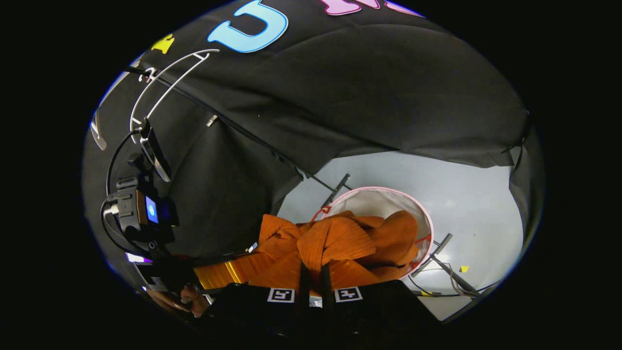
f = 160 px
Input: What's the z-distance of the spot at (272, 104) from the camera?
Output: Approx. 0.666 m
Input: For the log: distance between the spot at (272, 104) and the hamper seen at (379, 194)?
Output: Approx. 0.663 m
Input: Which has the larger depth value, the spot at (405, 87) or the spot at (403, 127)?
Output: The spot at (403, 127)
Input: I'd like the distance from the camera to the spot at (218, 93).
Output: Approx. 0.580 m
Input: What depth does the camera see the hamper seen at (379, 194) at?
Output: Approx. 0.495 m
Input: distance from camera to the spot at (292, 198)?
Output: Approx. 1.392 m
